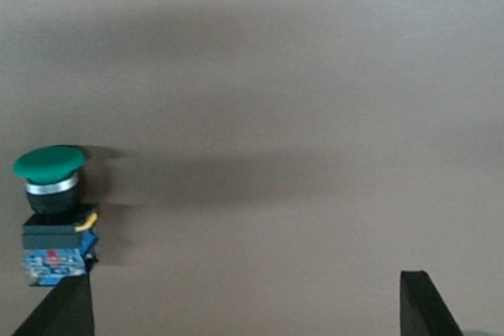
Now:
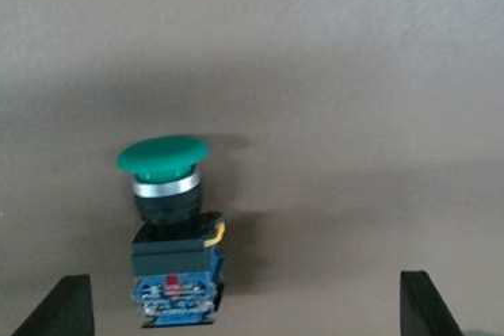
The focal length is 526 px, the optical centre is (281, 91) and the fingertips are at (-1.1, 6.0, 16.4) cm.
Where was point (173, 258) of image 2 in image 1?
[53, 238]
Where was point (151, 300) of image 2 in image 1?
[36, 266]
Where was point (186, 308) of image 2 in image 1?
[62, 273]
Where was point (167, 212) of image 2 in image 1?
[48, 205]
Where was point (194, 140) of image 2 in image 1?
[75, 151]
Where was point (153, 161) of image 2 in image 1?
[40, 169]
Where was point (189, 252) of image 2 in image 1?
[64, 234]
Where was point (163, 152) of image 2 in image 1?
[47, 162]
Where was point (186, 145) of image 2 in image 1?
[67, 157]
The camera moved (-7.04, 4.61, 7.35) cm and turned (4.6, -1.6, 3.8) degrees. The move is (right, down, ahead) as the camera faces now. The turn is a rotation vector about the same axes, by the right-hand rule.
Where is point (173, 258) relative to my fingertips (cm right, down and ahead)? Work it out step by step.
In image 1: (53, 238)
Lens distortion: small
With the camera's turn undone = (53, 238) rotated by (-4.6, 1.6, -3.8) degrees = (76, 297)
Parallax in x = 76 − 173 = -97 px
Pixels from centre = 76 − 281 = -205 px
Depth = (focal length × move right − pixels from centre × move ahead) / parallax = (526 × (-7.04) − (-205) × 7.35) / (-97) = (-3703.04 − (-1506.75)) / (-97) = -2196.29 / (-97) = 22.6 cm
Right of the camera = (x − centre x) × depth / focal length = (173 − 281) × 22.6 / 526 = -4.6 cm
Down from the camera = (y − centre y) × depth / focal length = (258 − 91) × 22.6 / 526 = 7.2 cm
Offset = (right, down, depth) − fingertips = (-4.6, 7.2, 22.6) − (-1.1, 6.0, 16.4) = (-3.5, 1.2, 6.2) cm
Would the fingertips close on that exact spot? no
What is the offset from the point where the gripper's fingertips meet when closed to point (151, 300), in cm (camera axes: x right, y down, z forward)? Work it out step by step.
In image 1: (36, 266)
Lens distortion: small
With the camera's turn undone = (36, 266) rotated by (-4.6, 1.6, -3.8) degrees = (60, 328)
Parallax in x = 60 − 151 = -91 px
Pixels from centre = 60 − 281 = -221 px
Depth = (focal length × move right − pixels from centre × move ahead) / parallax = (526 × (-7.04) − (-221) × 7.35) / (-91) = (-3703.04 − (-1624.35)) / (-91) = -2078.69 / (-91) = 22.8 cm
Right of the camera = (x − centre x) × depth / focal length = (151 − 281) × 22.8 / 526 = -5.6 cm
Down from the camera = (y − centre y) × depth / focal length = (300 − 91) × 22.8 / 526 = 9.1 cm
Offset = (right, down, depth) − fingertips = (-5.6, 9.1, 22.8) − (-1.1, 6.0, 16.4) = (-4.5, 3.1, 6.4) cm
Would the fingertips close on that exact spot? no
